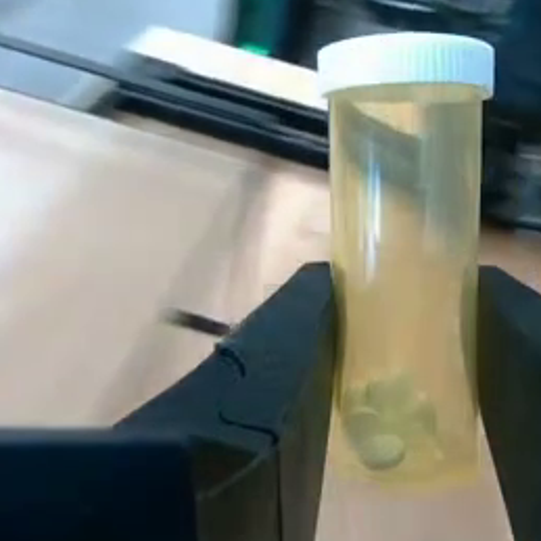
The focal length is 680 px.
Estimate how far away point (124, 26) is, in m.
2.580
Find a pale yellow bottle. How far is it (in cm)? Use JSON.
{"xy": [404, 82], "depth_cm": 9.3}
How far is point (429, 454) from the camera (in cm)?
9.3
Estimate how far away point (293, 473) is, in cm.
6.6
